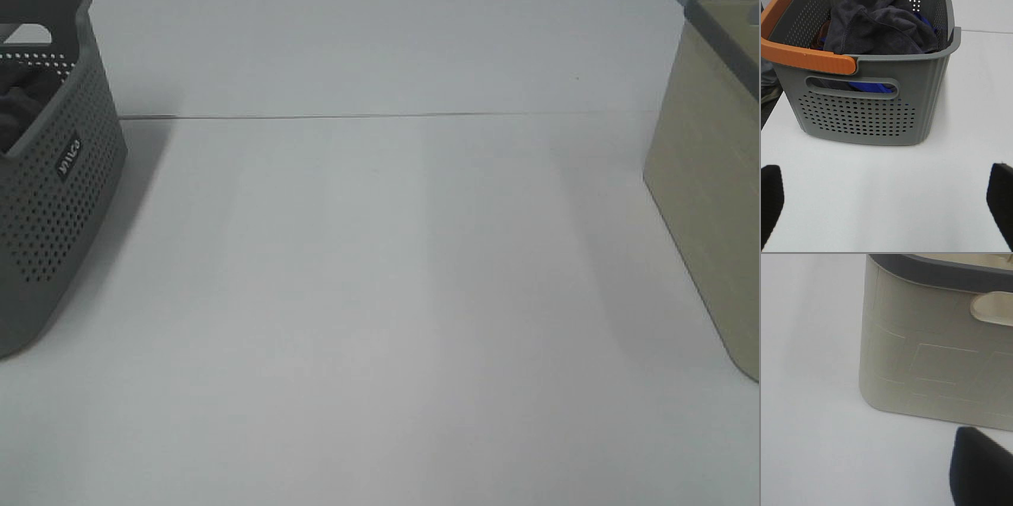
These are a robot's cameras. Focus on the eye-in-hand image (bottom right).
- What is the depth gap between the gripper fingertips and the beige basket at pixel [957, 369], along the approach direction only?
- 19.5 cm
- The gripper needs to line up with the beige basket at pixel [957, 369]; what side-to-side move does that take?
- right: 10.1 cm
